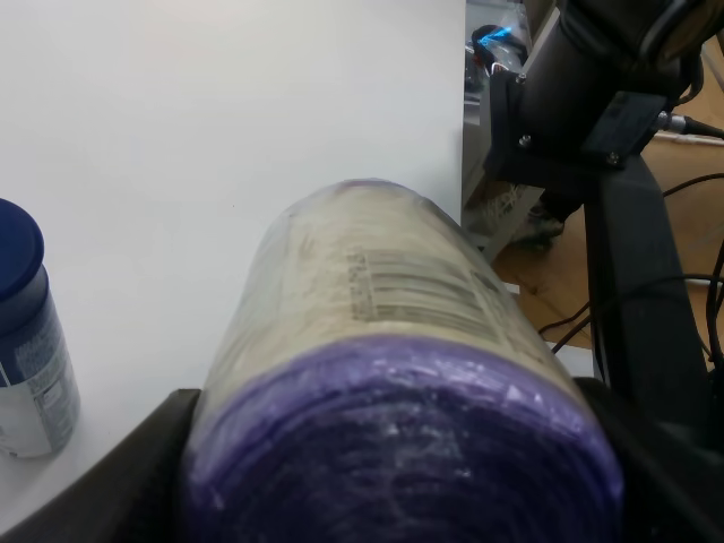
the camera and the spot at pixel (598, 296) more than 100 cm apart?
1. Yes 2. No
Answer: 2
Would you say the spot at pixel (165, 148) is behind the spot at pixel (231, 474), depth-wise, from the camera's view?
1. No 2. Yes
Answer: 2
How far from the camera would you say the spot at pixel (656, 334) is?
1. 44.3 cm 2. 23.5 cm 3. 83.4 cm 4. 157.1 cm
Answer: 1
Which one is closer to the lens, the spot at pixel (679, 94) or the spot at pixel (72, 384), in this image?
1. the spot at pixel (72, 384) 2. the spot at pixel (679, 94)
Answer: 1
